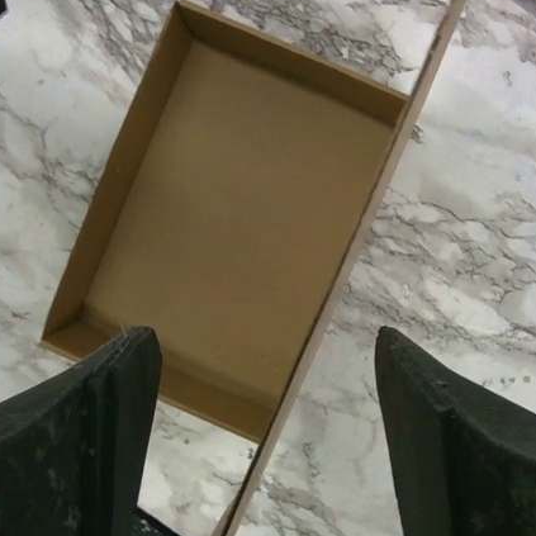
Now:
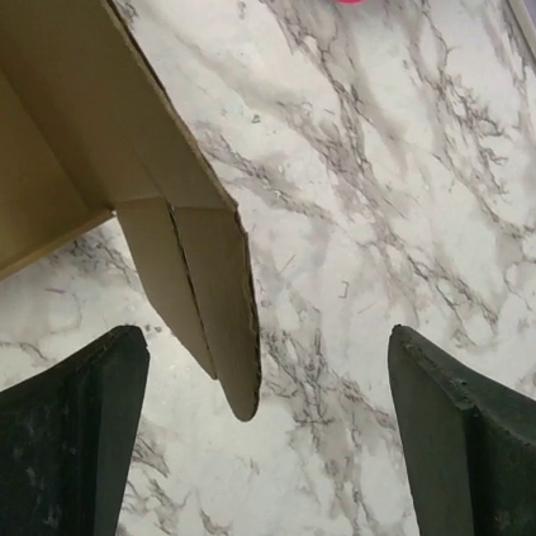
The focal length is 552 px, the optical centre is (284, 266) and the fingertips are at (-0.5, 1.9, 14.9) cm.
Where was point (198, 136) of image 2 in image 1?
[500, 209]
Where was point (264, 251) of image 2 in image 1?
out of view
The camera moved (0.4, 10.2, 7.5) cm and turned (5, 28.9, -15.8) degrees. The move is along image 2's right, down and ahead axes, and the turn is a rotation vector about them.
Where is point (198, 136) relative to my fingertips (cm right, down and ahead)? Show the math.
Match in image 1: (500, 209)
Lens distortion: small
With the camera's turn undone = (500, 209) rotated by (-5, -28.9, 15.8) degrees = (214, 279)
Parallax in y = 279 - 136 = 143 px
Pixels from centre = 279 - 266 = 13 px
Depth = (focal length · move down - pixels from centre · move ahead) / parallax = (552 · 10.2 - 13 · 7.5) / 143 = (5630.4 - 97.5) / 143 = 5532.9 / 143 = 38.7 cm
Right of the camera = (x - centre x) · depth / focal length = (198 - 284) · 38.7 / 552 = -6.0 cm
Down from the camera = (y - centre y) · depth / focal length = (136 - 266) · 38.7 / 552 = -9.1 cm
From the fingertips = (right, down, depth) - fingertips = (-6.0, -9.1, 38.7) - (-0.5, 1.9, 14.9) = (-5.5, -11.0, 23.8) cm
Between the fingers? no
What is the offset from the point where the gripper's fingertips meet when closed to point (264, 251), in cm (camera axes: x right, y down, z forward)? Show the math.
Match in image 1: out of view, so can't triangulate
Depth by eye ≈ 41.5 cm
Right of the camera = (x - centre x) · depth / focal length = (264 - 284) · 41.5 / 552 = -1.5 cm
Down from the camera = (y - centre y) · depth / focal length = (251 - 266) · 41.5 / 552 = -1.1 cm
From the fingertips = (right, down, depth) - fingertips = (-1.5, -1.1, 41.5) - (-0.5, 1.9, 14.9) = (-1.0, -3.0, 26.6) cm
Between the fingers? no
